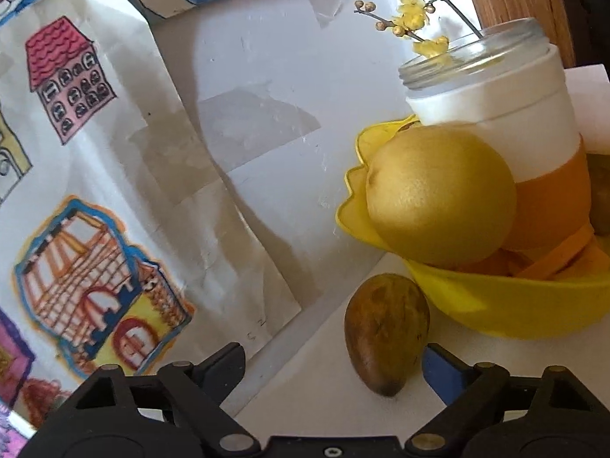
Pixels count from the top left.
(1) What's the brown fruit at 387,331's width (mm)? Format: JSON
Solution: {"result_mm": 49}
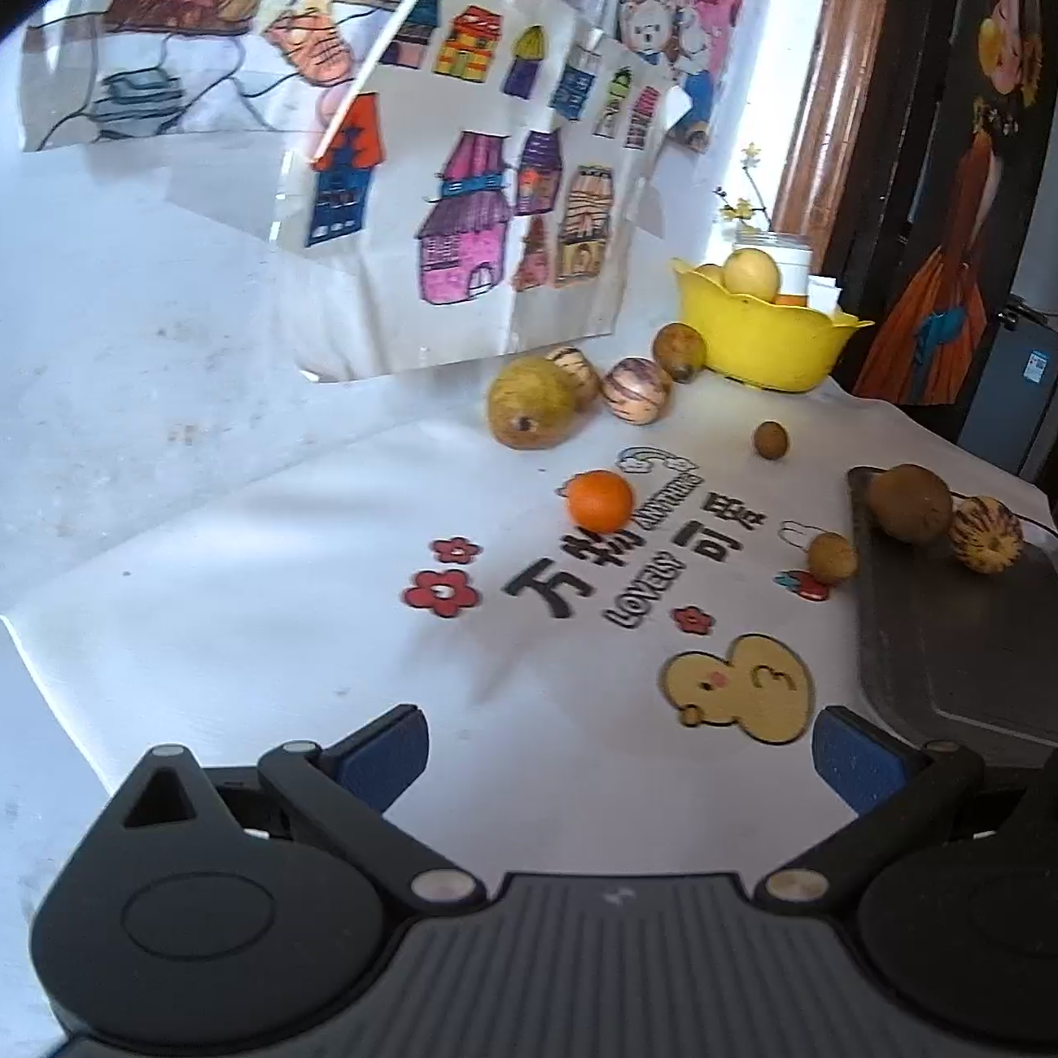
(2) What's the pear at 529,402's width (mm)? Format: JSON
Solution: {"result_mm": 52}
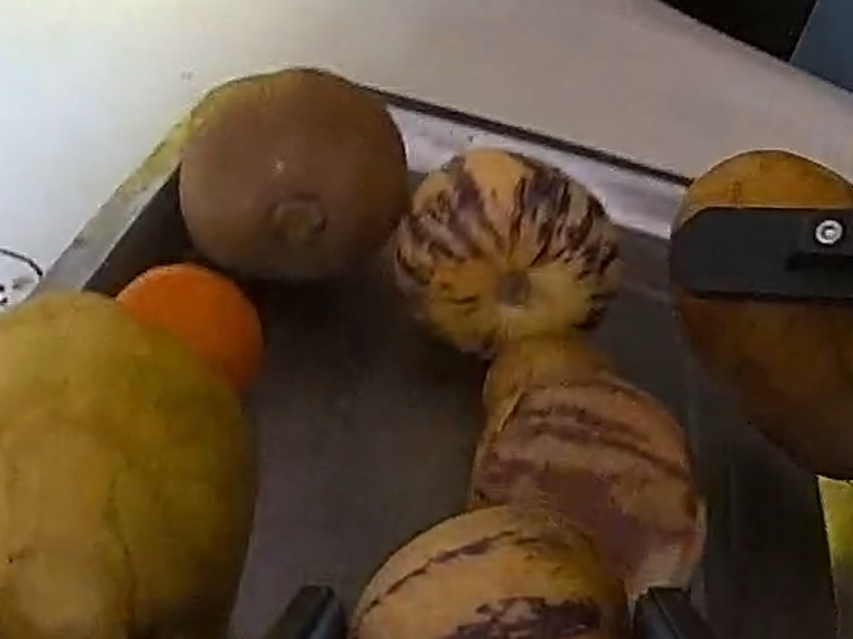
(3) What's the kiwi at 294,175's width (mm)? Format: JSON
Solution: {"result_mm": 54}
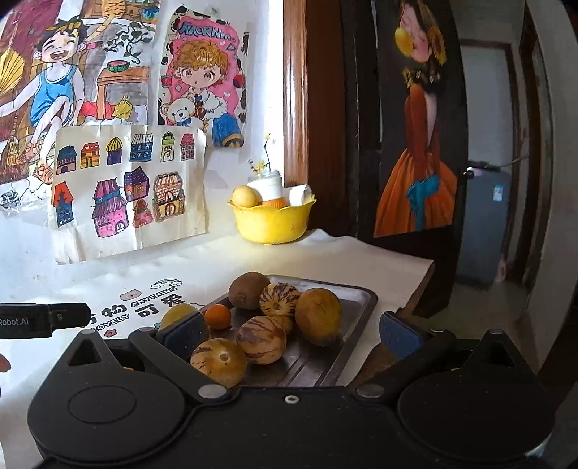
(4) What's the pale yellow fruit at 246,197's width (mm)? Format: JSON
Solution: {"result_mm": 56}
